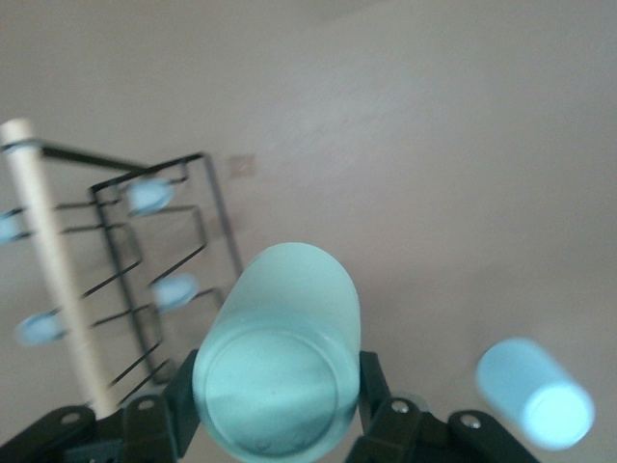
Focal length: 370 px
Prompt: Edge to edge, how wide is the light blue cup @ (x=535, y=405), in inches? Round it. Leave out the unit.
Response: 3

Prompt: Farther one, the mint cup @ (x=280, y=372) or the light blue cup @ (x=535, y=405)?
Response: light blue cup

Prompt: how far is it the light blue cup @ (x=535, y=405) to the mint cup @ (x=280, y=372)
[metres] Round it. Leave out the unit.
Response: 0.30

